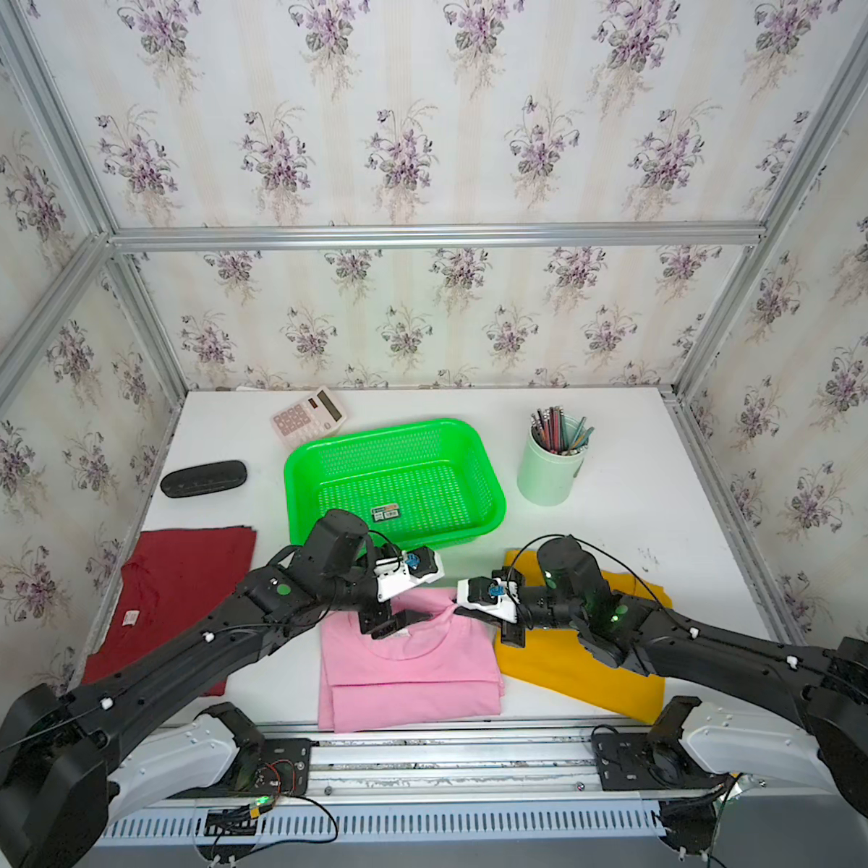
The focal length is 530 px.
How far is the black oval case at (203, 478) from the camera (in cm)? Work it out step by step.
Opposite edges: (160, 487), (246, 469)
Actual size ≈ 16.6 cm
Size in pixels = √((246 - 160)² + (487 - 469)²) = 88 px
Distance from the camera = focal length · actual size / size in pixels = 530 · 16.6 / 88 = 100.0 cm
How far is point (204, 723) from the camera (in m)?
0.630
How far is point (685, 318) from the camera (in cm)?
114.1
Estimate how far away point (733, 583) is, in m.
0.933
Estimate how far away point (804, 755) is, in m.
0.491
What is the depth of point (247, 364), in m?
1.222
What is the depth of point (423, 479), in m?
1.072
